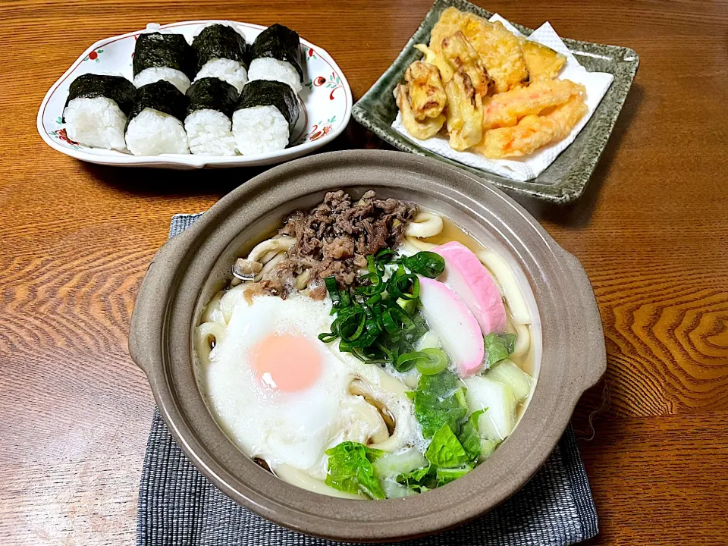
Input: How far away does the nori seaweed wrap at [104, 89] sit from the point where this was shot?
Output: 49.4 cm
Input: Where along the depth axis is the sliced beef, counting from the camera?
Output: 39.0 cm
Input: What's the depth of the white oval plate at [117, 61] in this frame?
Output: 55.3 cm
